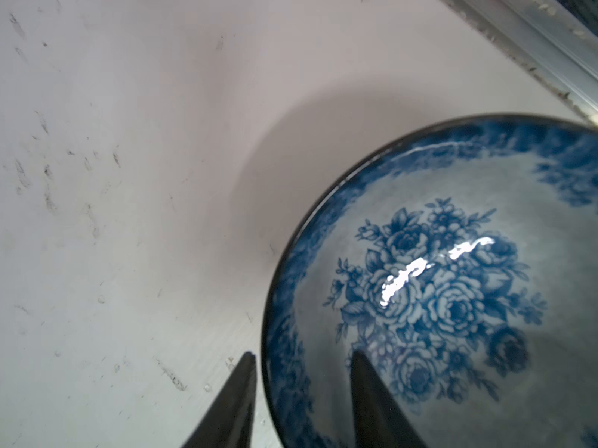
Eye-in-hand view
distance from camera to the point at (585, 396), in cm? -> It's roughly 8.2 cm from the lens.
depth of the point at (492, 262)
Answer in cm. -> Its depth is about 10.2 cm.
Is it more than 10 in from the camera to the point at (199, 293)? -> Nope
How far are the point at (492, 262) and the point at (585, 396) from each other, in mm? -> Approximately 46 mm.
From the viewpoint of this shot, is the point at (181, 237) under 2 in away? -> Nope
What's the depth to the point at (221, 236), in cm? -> Its depth is about 12.9 cm.
